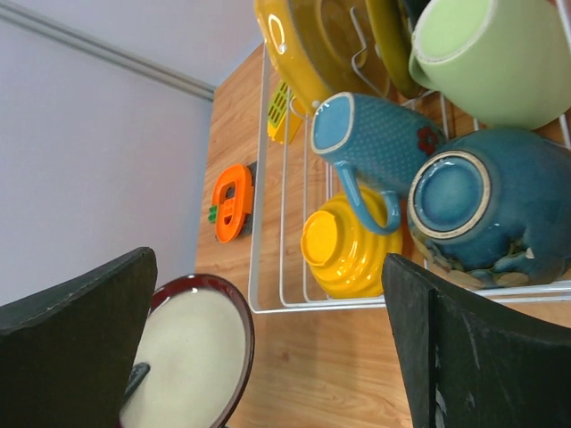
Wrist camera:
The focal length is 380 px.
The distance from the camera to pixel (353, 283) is 36.3cm.
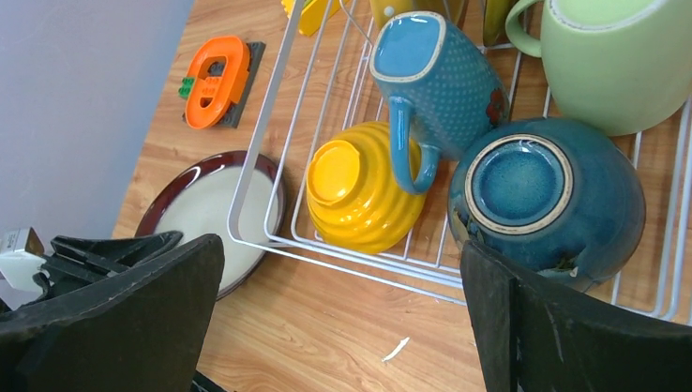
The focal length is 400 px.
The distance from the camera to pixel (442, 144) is 29.7cm.
